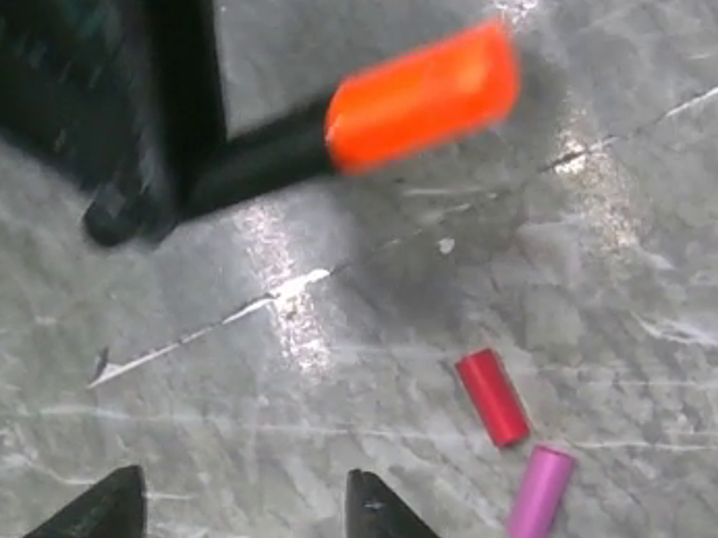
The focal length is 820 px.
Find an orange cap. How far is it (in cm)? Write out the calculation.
Pixel: (447, 90)
Opposite edges: (325, 137), (515, 63)
Apparent size = √((515 − 325)² + (137 − 63)²) = 204 px
Physical size ≈ 3.8 cm
Distance from the camera = focal length × physical size / apparent size = 820 × 3.8 / 204 = 15.3 cm
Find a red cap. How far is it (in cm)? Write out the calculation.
Pixel: (484, 377)
Opposite edges: (473, 356), (516, 443)
Apparent size = √((516 − 473)² + (443 − 356)²) = 97 px
Physical size ≈ 3.1 cm
Distance from the camera = focal length × physical size / apparent size = 820 × 3.1 / 97 = 26.2 cm
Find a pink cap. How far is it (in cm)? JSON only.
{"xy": [548, 466], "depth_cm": 25.3}
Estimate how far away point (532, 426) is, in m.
0.26
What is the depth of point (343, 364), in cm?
28.6
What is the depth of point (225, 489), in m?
0.30
